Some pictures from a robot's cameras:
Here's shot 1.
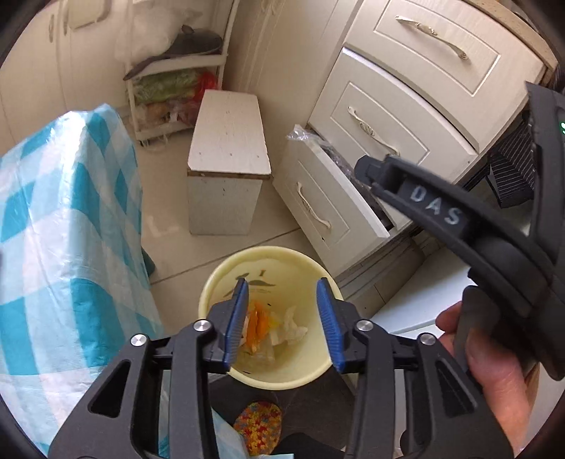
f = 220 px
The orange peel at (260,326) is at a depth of 41 centimetres.
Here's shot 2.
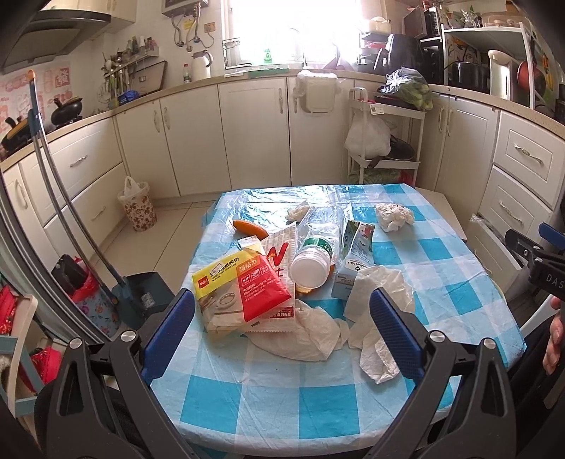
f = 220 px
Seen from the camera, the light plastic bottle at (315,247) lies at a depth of 23 centimetres.
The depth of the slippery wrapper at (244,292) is 24 centimetres.
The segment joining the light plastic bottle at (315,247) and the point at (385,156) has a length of 93 centimetres.
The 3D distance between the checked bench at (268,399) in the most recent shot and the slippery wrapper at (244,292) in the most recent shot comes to 12 centimetres.
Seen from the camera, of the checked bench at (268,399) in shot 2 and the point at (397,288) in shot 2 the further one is the point at (397,288) in shot 2.
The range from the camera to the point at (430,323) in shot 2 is 21 centimetres.
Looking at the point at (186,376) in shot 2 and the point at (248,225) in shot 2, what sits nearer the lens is the point at (186,376) in shot 2.
